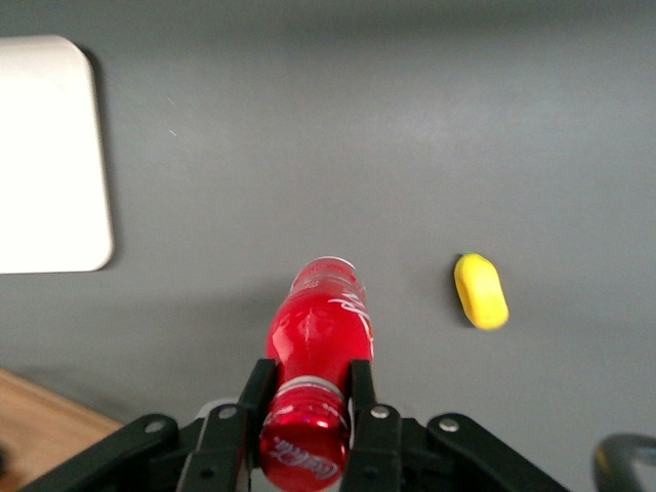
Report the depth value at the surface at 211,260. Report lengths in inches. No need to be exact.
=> roughly 19 inches
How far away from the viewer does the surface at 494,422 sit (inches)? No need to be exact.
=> roughly 20 inches
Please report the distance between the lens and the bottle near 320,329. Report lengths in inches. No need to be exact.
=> roughly 6 inches
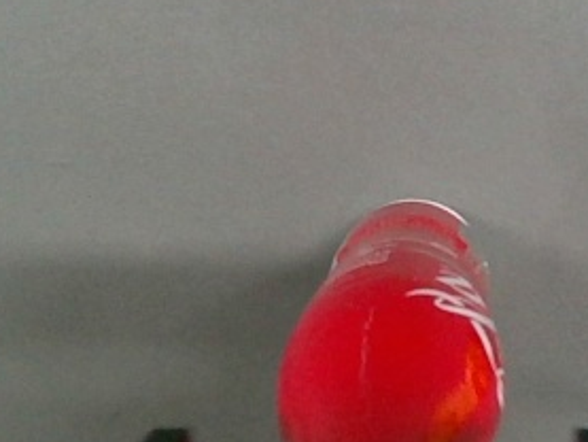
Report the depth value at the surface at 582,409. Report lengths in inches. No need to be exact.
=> roughly 11 inches
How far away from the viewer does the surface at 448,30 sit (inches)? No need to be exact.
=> roughly 11 inches
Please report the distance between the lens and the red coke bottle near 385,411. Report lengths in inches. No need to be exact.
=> roughly 6 inches
